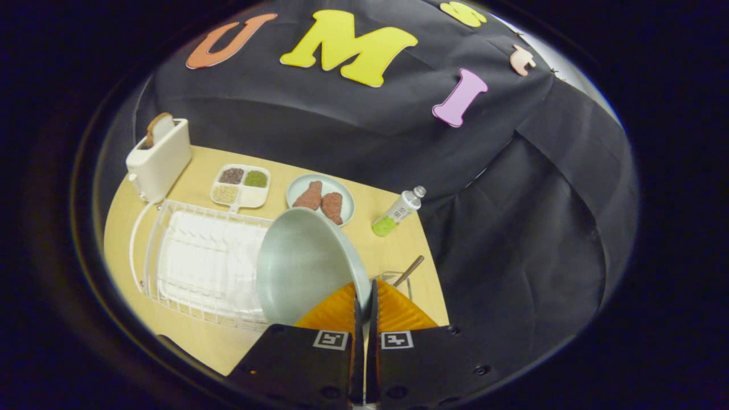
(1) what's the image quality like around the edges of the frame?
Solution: dark, with round fisheye distortion
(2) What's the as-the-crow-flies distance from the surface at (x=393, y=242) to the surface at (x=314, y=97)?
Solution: 60.3 cm.
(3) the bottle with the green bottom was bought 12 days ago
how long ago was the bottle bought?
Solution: 12 days ago
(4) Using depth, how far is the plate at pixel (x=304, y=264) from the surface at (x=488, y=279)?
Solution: 92.7 cm.
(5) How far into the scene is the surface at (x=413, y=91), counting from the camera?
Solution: 49.0 cm.
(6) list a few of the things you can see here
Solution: toaster, wire rack, bowl, bottle, foam letters
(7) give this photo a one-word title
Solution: kitchenware
